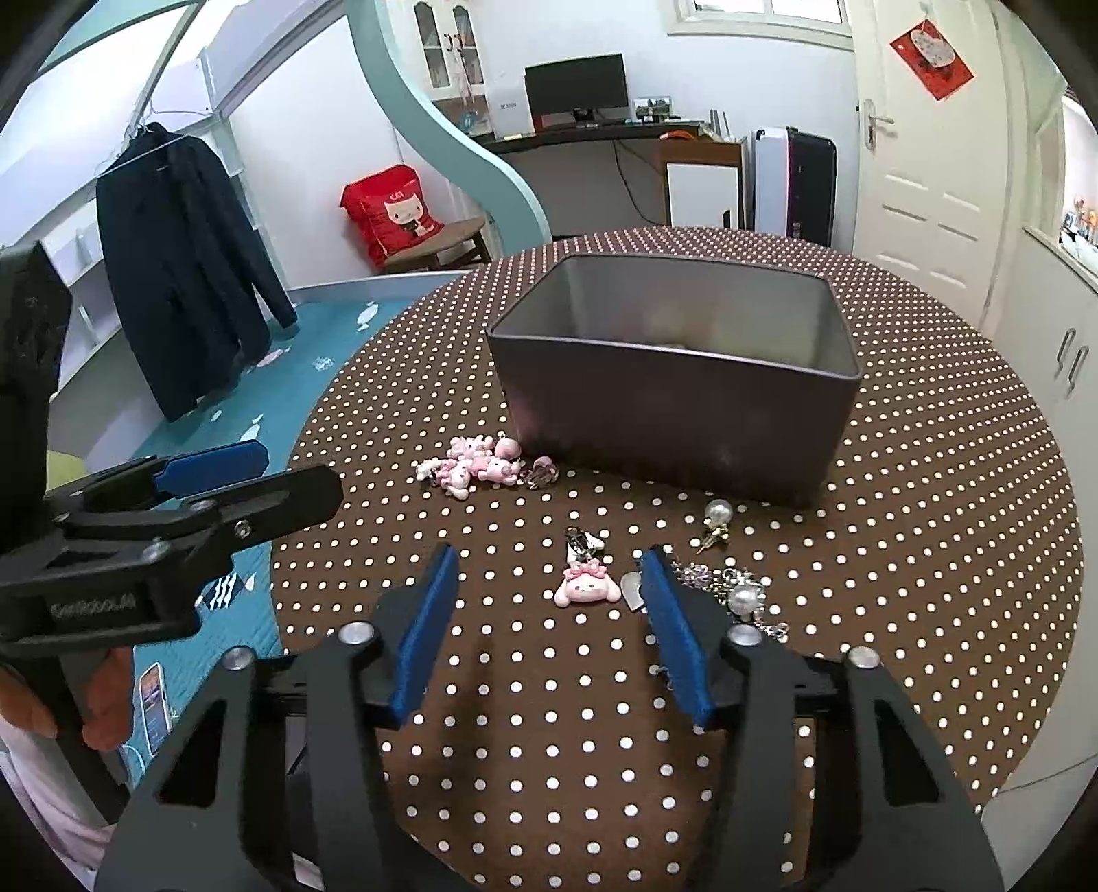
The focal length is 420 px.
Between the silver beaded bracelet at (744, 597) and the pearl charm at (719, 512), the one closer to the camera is the silver beaded bracelet.
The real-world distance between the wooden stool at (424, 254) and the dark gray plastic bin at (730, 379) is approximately 66.8 inches.
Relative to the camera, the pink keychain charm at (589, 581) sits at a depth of 5.9 inches.
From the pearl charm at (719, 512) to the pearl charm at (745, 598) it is 1.5 inches.
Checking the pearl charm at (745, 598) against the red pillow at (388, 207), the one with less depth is the pearl charm.
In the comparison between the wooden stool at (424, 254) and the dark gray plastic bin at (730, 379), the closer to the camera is the dark gray plastic bin.
